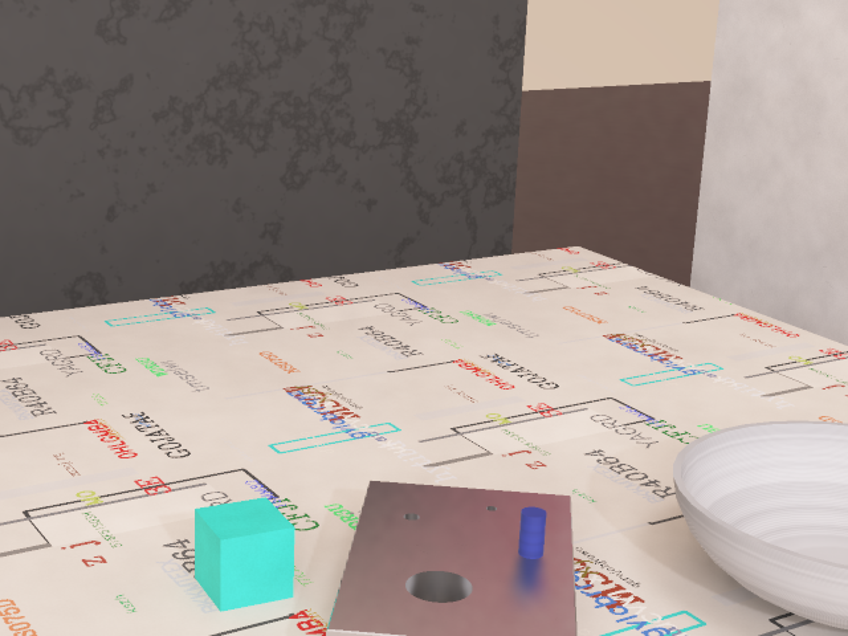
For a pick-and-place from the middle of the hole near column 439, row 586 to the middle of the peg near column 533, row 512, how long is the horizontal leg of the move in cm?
4.4cm

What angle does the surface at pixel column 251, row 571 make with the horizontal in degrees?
90°

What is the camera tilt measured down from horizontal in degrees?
17°

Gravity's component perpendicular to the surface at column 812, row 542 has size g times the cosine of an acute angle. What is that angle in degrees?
2°

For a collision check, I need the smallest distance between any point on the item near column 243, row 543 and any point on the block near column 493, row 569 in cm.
2.1cm

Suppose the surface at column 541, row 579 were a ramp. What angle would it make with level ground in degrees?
0°

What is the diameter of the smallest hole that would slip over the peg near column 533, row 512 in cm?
0.9cm

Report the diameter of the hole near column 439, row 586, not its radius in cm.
2.3cm

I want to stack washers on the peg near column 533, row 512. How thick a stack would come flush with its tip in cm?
1.6cm

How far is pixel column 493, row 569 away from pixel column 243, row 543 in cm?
8.9cm

